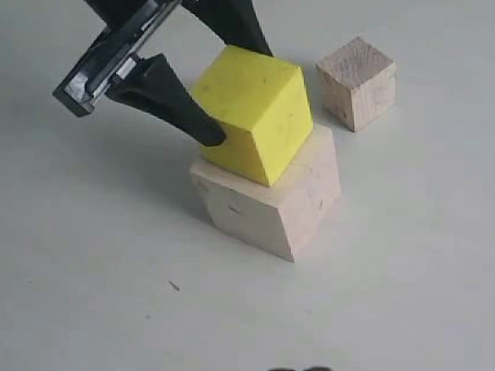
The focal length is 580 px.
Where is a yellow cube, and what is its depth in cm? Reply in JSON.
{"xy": [253, 92], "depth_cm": 37.7}
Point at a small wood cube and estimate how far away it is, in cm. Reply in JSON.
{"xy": [358, 74], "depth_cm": 49.4}
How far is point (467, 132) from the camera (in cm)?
50.4
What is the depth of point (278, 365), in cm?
42.1
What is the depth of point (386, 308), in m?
0.430
